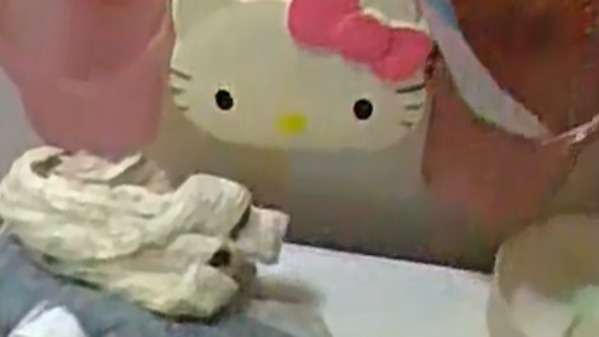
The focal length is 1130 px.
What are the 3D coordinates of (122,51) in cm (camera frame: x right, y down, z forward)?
(-10.0, -6.6, 63.8)

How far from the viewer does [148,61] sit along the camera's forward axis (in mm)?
633

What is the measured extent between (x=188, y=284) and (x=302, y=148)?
12.1 cm

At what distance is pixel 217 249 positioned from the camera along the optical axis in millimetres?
528

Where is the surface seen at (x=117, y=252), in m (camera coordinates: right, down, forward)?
(-0.085, 0.039, 0.526)

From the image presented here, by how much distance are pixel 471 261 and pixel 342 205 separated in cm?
8.4

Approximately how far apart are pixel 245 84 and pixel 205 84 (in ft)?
0.070

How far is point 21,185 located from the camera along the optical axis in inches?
20.88

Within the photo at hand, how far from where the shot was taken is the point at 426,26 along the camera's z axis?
1.717 feet

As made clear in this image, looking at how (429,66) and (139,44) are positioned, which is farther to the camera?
(139,44)

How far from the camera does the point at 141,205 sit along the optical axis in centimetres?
53.4

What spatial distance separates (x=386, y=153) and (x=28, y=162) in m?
0.186

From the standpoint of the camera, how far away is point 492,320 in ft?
2.090

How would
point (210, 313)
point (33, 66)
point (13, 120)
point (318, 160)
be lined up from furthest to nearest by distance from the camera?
point (13, 120) → point (33, 66) → point (318, 160) → point (210, 313)

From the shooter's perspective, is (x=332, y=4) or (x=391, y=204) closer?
(x=332, y=4)

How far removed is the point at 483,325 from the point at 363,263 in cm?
8.0

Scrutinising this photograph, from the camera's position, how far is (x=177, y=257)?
0.525 meters

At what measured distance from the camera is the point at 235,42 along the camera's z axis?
550 mm

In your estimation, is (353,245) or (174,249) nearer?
(174,249)

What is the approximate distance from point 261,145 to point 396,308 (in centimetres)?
13.1

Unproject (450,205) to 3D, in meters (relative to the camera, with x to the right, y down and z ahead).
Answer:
(0.083, 0.021, 0.627)

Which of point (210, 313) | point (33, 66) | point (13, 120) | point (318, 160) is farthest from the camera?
point (13, 120)

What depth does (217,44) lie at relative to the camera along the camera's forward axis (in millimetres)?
555
